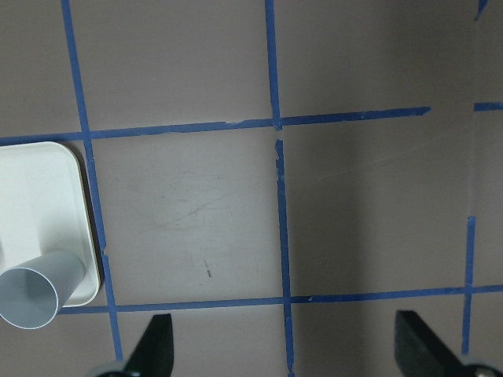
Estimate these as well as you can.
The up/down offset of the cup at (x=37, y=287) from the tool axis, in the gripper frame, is 4.0 in down.
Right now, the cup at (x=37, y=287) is 16.7 in from the gripper tips.
